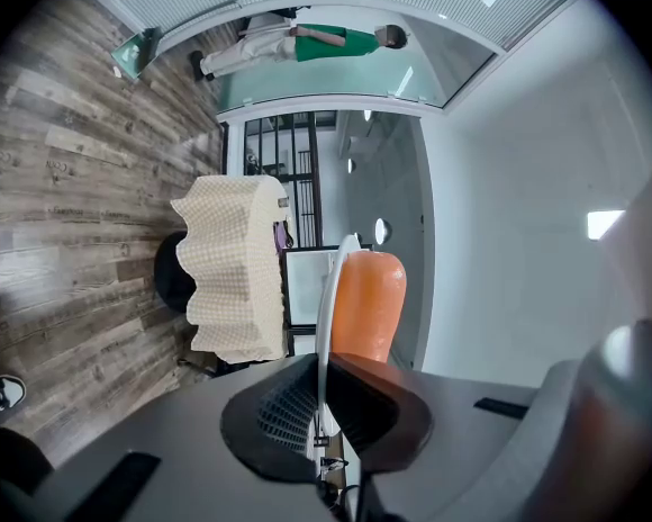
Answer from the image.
farther one between the spot at column 201, row 150 and the spot at column 200, row 285 ... the spot at column 201, row 150
closer to camera (the spot at column 459, row 313 vs the spot at column 219, row 179) ... the spot at column 219, row 179
the spot at column 437, row 154 minus the spot at column 278, row 200 depth ... 54.7 cm
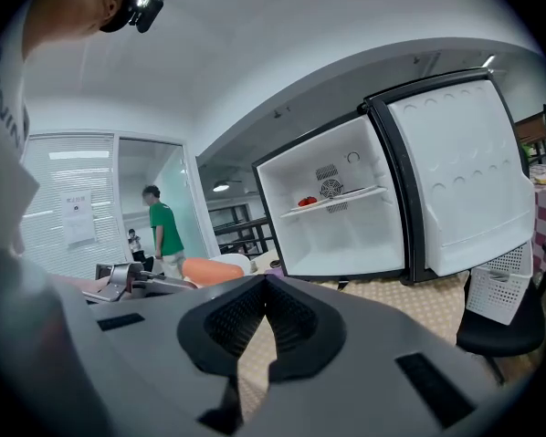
farther one between the spot at column 177, row 208 and the spot at column 362, row 149 ... the spot at column 177, row 208
closer to camera (the spot at column 345, row 198 vs the spot at column 173, row 159) ... the spot at column 345, row 198
the spot at column 167, row 154 minus the spot at column 319, row 157 depth ... 90.4 cm
